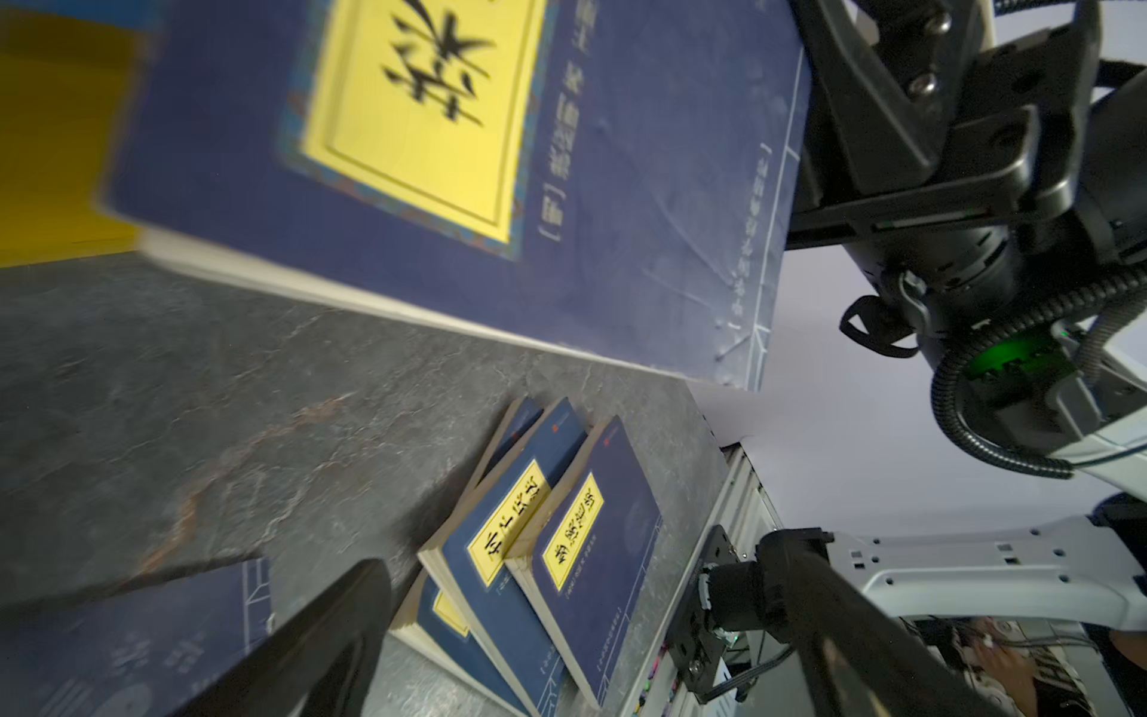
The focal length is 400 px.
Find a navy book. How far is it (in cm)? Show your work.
Position in the image: (579, 556)
Endpoints: (552, 639), (622, 424)
Size in pixels = √((622 − 552)² + (639 − 424)²) = 226 px
Physical size ≈ 18.8 cm
Depth = focal length × physical size ÷ size in pixels = 400 × 18.8 ÷ 226 = 33.3 cm
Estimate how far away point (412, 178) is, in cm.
6.4
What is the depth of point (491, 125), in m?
0.07
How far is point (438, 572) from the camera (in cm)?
24.8
